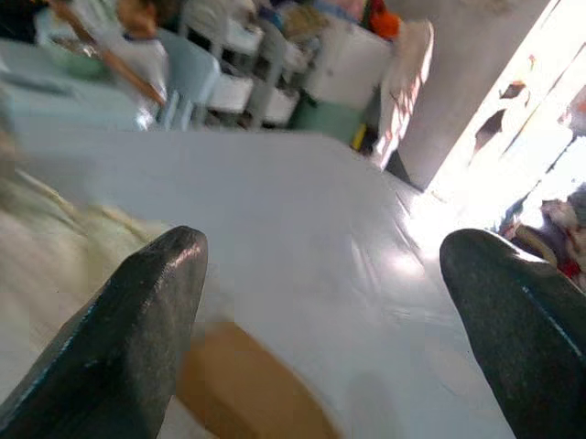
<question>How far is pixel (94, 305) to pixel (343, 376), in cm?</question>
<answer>I'd say 18.9 centimetres.</answer>
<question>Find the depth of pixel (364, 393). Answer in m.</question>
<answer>Maybe 0.218 metres.</answer>
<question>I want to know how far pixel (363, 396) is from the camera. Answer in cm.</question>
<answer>Its depth is about 21.6 centimetres.</answer>
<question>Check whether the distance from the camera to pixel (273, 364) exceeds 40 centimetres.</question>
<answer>No</answer>
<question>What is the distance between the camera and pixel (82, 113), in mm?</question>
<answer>It's roughly 955 millimetres from the lens.</answer>
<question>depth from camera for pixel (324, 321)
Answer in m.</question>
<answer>Somewhere near 0.259 metres.</answer>
